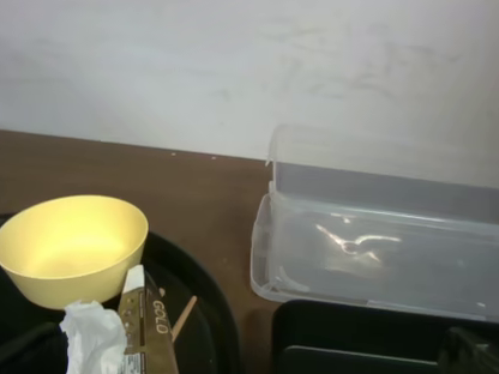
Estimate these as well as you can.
- gripper to the white napkin at pixel <90, 324>: go left or go right?
- left
- How much more forward travel do the fingers need to be level with the white napkin at pixel <90, 324> (mm)? A rough figure will do.
- That'd be 99 millimetres.
- Looking at the gripper, is the yellow bowl at pixel <68, 243> off to its left or its right?
- It's left for the yellow bowl at pixel <68, 243>.
- remaining TCP advance to the yellow bowl at pixel <68, 243> (mm)? A rough figure will do.
- Approx. 247 millimetres.
